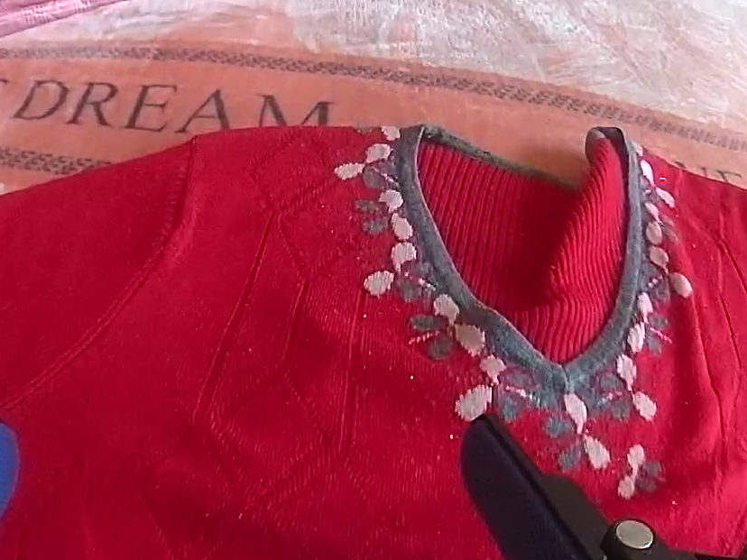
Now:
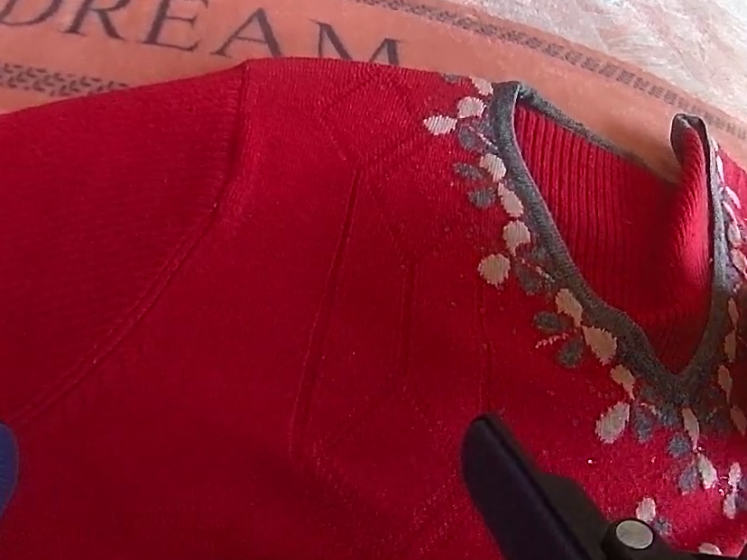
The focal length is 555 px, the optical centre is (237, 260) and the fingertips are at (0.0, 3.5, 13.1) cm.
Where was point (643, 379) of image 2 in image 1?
[516, 367]
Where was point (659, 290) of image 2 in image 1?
[541, 290]
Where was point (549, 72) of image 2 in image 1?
[471, 109]
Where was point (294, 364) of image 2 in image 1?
[206, 357]
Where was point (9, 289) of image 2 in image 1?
[16, 312]
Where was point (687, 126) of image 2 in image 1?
[601, 138]
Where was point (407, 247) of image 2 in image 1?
[305, 270]
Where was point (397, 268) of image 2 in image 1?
[294, 285]
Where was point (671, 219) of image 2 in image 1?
[563, 226]
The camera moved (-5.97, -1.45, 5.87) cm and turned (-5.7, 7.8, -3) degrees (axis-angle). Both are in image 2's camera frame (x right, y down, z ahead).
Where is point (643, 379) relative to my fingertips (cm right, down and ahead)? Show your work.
Same point in image 1: (516, 367)
Lens distortion: too large to triangulate
Estimated depth: about 14.8 cm
Right of the camera: about 13.8 cm
Down from the camera: about 4.1 cm
From the fingertips = (right, down, depth) - fingertips = (13.8, 4.1, 14.8) - (0.0, 3.5, 13.1) = (13.8, 0.6, 1.7) cm
If I closed now, would that point be between the fingertips? no
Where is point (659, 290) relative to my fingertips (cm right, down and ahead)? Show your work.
Same point in image 1: (541, 290)
Lens distortion: too large to triangulate
Estimated depth: about 16.2 cm
Right of the camera: about 15.6 cm
Down from the camera: about 1.1 cm
From the fingertips = (right, down, depth) - fingertips = (15.6, 1.1, 16.2) - (0.0, 3.5, 13.1) = (15.6, -2.4, 3.1) cm
If I closed now, would that point be between the fingertips? no
